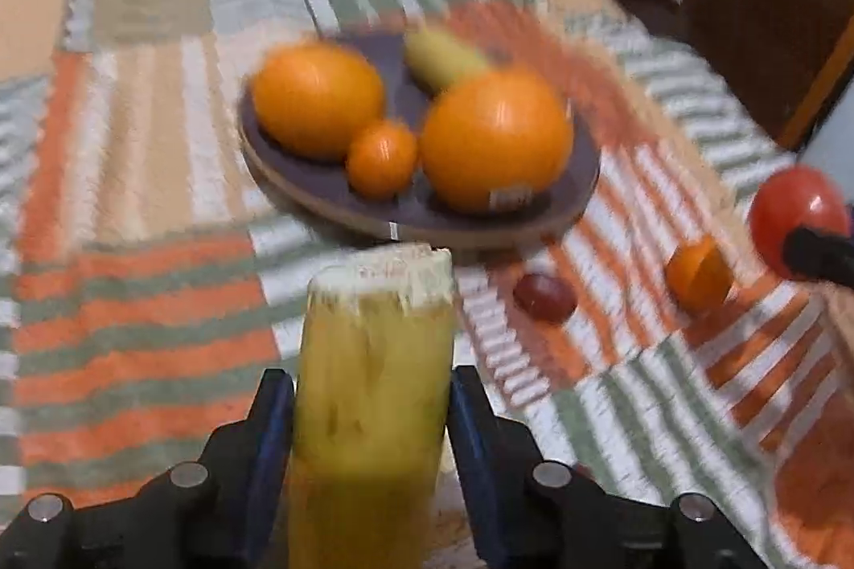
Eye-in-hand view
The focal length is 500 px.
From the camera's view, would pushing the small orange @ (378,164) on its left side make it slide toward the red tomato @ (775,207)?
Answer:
yes
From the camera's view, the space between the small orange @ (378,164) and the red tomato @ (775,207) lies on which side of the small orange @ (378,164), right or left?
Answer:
right
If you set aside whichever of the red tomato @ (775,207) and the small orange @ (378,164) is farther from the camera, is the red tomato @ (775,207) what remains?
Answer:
yes
